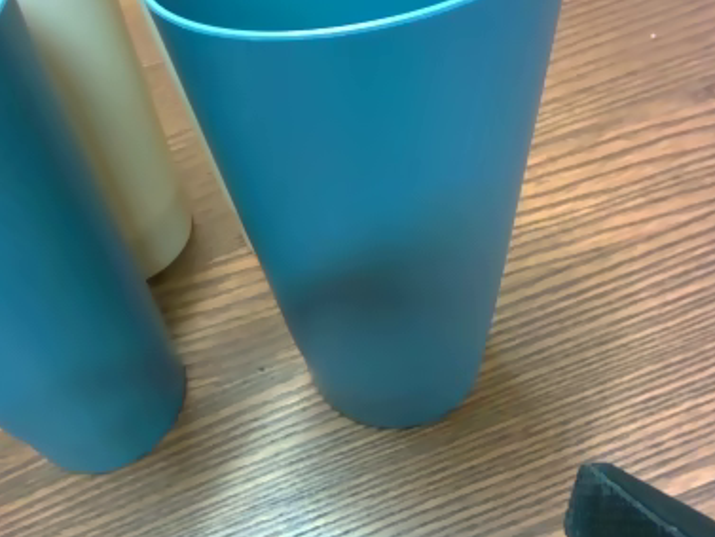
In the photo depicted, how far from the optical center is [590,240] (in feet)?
0.938

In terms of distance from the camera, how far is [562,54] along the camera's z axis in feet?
1.251

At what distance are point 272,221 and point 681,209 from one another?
8.56 inches

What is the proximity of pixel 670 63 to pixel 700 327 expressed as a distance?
179 mm

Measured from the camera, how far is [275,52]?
0.346 feet

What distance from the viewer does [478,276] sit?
0.570 ft

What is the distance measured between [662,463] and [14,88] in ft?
0.746

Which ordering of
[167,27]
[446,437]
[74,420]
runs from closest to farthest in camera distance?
[167,27] → [74,420] → [446,437]

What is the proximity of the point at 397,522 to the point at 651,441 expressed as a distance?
0.300 feet

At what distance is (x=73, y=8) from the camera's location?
0.666 ft

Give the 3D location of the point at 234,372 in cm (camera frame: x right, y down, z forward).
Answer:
(-5.3, 4.4, 25.6)

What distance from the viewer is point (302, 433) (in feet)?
0.774

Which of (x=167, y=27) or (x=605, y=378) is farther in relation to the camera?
(x=605, y=378)

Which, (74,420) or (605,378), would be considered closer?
(74,420)

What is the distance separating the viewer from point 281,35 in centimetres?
10.3

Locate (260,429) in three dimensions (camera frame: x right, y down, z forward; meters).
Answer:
(-0.038, 0.063, 0.238)

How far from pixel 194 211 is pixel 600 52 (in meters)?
0.251

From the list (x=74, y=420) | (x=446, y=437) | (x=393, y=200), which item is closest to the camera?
(x=393, y=200)

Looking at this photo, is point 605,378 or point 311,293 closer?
point 311,293

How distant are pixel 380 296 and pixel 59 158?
3.62 inches

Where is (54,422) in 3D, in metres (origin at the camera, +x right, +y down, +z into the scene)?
(-0.102, 0.052, 0.195)

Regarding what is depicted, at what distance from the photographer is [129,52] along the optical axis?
0.243 meters

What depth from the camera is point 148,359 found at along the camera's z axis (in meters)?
0.217
